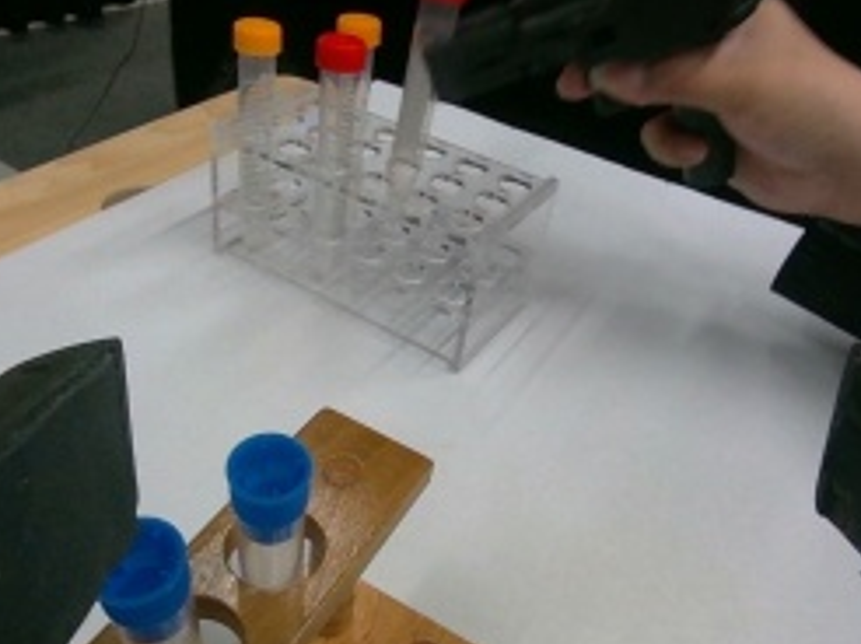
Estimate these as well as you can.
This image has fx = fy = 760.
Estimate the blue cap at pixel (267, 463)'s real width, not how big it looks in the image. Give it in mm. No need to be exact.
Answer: 15 mm
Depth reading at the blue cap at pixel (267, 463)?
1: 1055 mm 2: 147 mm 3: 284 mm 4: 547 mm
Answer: 2
